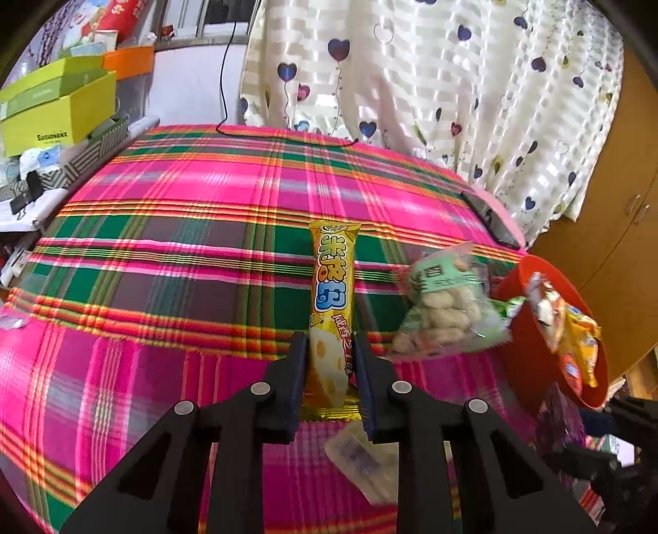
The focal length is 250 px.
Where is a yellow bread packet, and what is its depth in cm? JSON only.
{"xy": [334, 240], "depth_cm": 14.8}
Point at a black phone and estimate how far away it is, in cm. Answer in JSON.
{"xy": [492, 221], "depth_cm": 40.0}
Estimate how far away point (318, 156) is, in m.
0.396
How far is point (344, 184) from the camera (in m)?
0.342
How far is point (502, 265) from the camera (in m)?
0.317
